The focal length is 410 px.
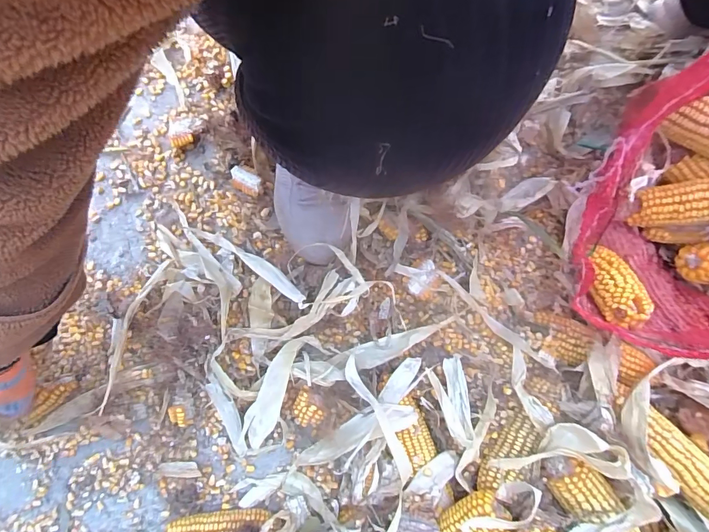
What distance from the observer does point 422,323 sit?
51.9 cm

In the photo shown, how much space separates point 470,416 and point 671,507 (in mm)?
224

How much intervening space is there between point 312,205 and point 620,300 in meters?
0.364

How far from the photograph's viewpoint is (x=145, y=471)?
18.84 inches

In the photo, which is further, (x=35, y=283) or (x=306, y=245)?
(x=306, y=245)

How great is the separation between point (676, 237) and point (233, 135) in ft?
1.755

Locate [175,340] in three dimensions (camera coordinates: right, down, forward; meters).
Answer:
(-0.217, 0.090, 0.480)

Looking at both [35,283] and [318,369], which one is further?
[318,369]

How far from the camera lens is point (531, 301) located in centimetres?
53.4

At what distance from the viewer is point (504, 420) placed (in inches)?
18.64

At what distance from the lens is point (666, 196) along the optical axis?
48.7 centimetres

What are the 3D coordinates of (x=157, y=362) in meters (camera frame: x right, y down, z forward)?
(-0.246, 0.119, 0.493)

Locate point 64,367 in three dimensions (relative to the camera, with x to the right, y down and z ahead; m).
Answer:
(-0.366, 0.129, 0.490)

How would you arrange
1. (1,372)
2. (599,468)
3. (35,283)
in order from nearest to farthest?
(35,283), (1,372), (599,468)

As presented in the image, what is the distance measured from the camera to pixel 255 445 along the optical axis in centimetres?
47.2

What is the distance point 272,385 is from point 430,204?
28.1cm

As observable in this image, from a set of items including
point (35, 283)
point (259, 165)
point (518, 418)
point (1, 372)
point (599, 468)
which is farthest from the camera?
point (259, 165)

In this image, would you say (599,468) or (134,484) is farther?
(134,484)

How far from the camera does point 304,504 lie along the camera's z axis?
48.0 cm

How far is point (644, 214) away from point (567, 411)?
23.5 centimetres

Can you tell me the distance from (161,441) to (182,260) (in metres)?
0.222

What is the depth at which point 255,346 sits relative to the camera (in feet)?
1.594

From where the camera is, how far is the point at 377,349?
488 millimetres
